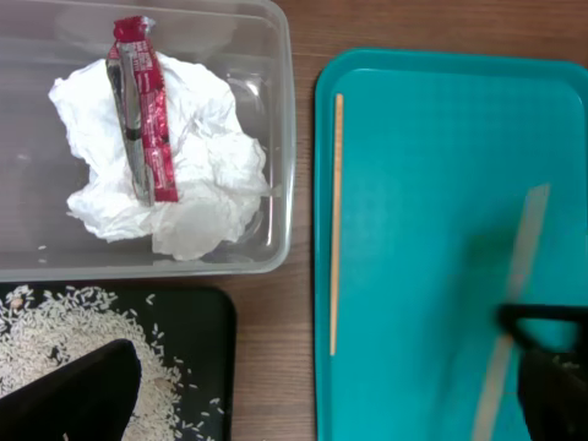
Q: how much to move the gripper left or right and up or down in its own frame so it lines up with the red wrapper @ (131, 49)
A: left 12.5 cm; up 6.0 cm
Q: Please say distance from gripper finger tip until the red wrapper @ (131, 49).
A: 24.3 cm
